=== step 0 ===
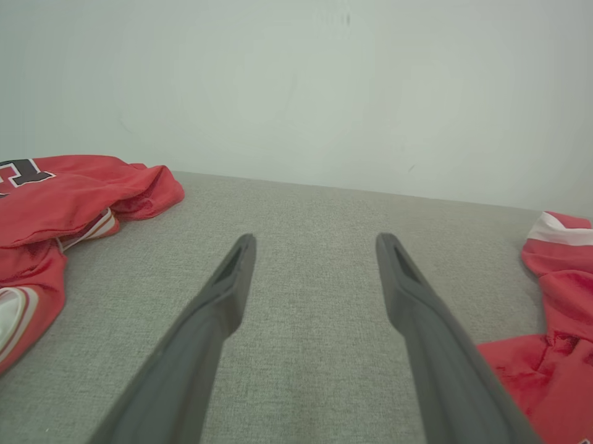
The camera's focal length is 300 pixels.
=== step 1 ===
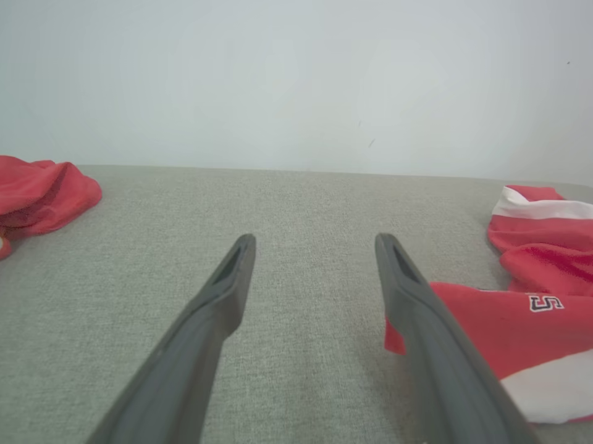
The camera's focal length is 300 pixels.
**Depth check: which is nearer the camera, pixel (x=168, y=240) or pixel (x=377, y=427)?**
pixel (x=377, y=427)

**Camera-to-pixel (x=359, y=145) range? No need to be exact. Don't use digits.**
six hundred millimetres

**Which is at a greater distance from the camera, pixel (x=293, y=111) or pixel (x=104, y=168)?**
pixel (x=293, y=111)

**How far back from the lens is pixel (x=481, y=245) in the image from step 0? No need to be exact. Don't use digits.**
three hundred forty-two millimetres

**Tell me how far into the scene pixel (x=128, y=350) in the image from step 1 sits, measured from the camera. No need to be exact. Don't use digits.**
one hundred seventy-six millimetres

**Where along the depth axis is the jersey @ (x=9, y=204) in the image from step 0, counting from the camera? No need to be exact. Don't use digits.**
two hundred fifty-six millimetres

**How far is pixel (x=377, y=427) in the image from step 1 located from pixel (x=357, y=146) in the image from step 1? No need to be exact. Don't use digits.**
five hundred twenty-eight millimetres

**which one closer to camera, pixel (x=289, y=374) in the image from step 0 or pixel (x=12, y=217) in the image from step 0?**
pixel (x=289, y=374) in the image from step 0

